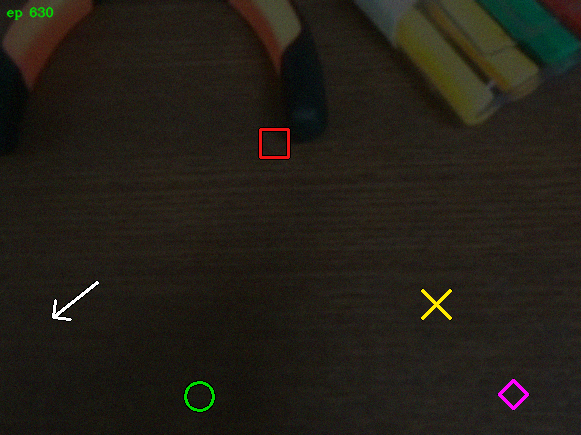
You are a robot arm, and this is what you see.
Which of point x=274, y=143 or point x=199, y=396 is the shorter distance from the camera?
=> point x=199, y=396
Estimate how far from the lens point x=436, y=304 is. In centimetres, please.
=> 19.8 centimetres
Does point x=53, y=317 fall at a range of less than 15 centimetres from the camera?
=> no
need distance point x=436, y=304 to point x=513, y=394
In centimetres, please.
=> 2.9 centimetres
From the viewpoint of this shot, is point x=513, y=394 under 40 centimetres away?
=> yes
